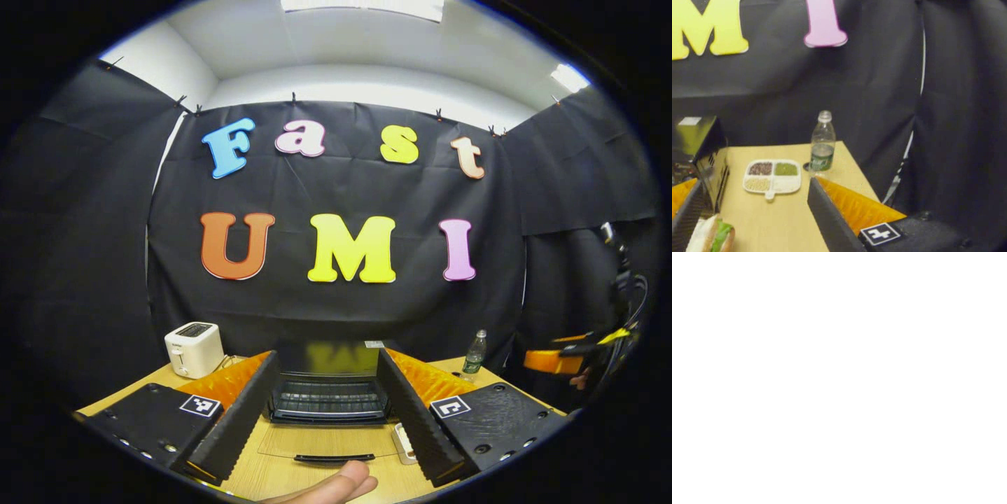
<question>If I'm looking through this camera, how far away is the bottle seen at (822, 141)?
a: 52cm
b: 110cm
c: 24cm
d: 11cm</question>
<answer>a</answer>
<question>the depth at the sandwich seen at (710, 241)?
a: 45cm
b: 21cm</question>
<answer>b</answer>
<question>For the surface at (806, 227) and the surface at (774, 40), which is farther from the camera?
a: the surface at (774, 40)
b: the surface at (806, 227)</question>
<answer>a</answer>
